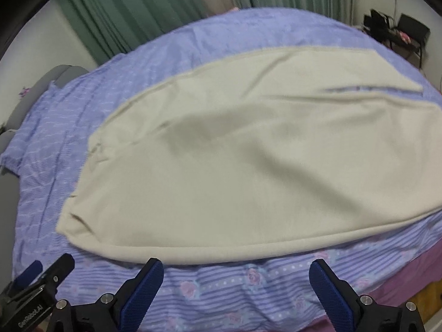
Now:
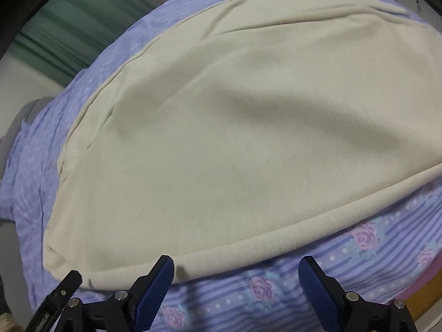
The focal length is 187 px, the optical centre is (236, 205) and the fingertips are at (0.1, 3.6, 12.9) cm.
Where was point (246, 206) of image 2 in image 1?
[256, 226]
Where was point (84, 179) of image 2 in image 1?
[126, 170]
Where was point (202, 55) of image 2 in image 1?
[250, 113]
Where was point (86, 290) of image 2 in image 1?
[101, 259]
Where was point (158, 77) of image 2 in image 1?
[213, 116]
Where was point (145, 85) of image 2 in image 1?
[201, 119]
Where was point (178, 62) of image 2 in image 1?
[231, 111]
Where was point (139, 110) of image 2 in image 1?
[192, 137]
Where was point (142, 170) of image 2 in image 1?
[187, 183]
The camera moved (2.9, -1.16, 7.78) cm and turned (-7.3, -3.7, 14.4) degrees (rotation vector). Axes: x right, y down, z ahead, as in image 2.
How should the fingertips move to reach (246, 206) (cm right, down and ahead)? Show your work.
Same point in image 1: (256, 226)
Lens distortion: small
Corrected for the turn = (256, 226) rotated by (7.3, 3.7, -14.4) degrees = (270, 195)
Disparity in x = 270 - 246 = 24 px
Pixels from centre = 270 - 236 = 34 px
Depth = (focal length * move right - pixels from centre * move ahead) / disparity = (187 * 2.9 - 34 * 7.78) / 24 = (542.3 - 264.52) / 24 = 277.78 / 24 = 11.6 cm
Right of the camera = (x - centre x) * depth / focal length = (246 - 236) * 11.6 / 187 = 0.6 cm
Down from the camera = (y - centre y) * depth / focal length = (206 - 205) * 11.6 / 187 = 0.1 cm
Offset = (right, down, depth) - fingertips = (0.6, 0.1, 11.6) - (0.1, 3.6, 12.9) = (0.5, -3.5, -1.3) cm
Would closing now pinch that exact spot? no
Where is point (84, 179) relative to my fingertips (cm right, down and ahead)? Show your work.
Same point in image 1: (126, 170)
Lens distortion: too large to triangulate
Estimated depth: about 18.3 cm
Right of the camera: about -19.9 cm
Down from the camera: about -3.4 cm
Offset = (right, down, depth) - fingertips = (-19.9, -3.4, 18.3) - (0.1, 3.6, 12.9) = (-20.0, -7.0, 5.4) cm
Would closing now pinch that exact spot? no
